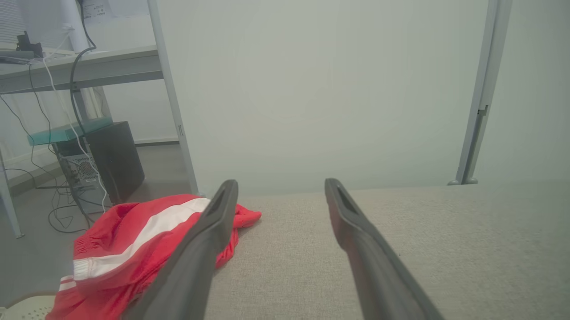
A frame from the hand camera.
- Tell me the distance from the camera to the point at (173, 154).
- 2323 mm.
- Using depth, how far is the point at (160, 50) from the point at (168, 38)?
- 44 mm.
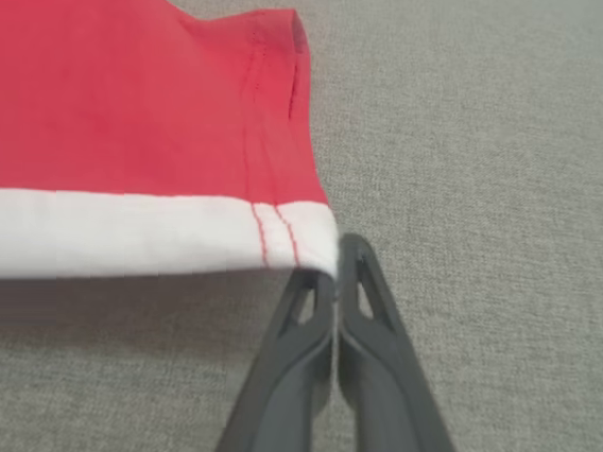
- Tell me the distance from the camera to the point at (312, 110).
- 189 mm.
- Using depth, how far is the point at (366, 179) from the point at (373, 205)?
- 11 mm.
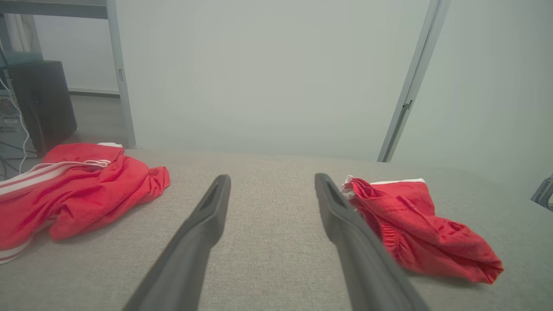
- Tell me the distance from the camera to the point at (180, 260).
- 62 mm.
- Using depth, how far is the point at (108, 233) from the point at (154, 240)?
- 56 mm.
